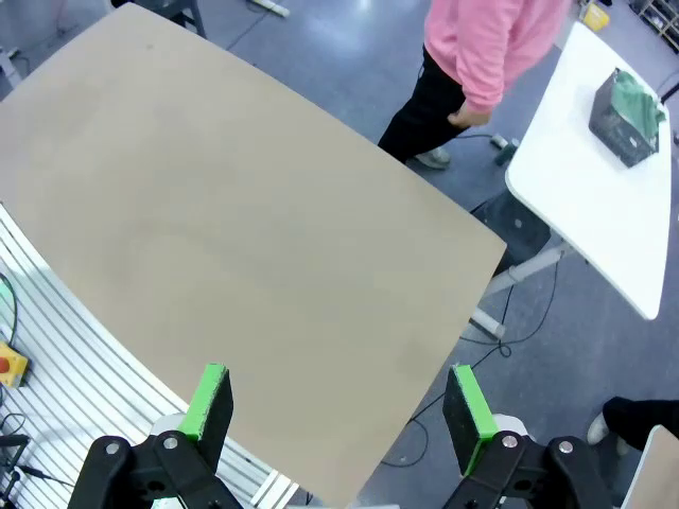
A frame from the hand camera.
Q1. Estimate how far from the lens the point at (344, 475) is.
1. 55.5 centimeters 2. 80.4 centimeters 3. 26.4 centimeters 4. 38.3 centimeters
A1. 1.

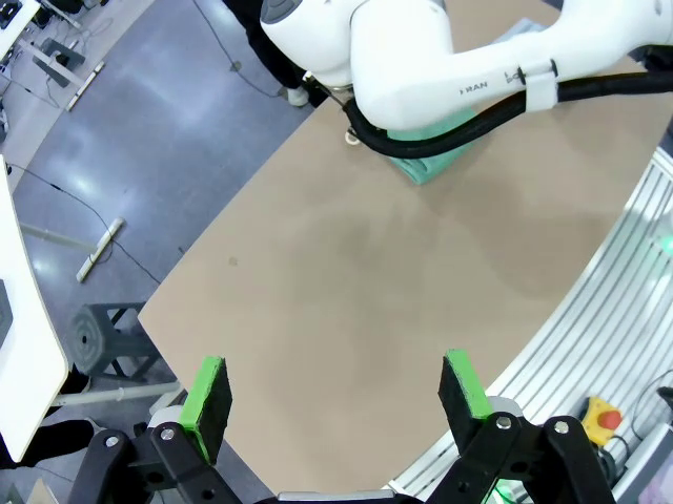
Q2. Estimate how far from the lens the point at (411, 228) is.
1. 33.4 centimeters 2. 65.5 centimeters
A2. 2.

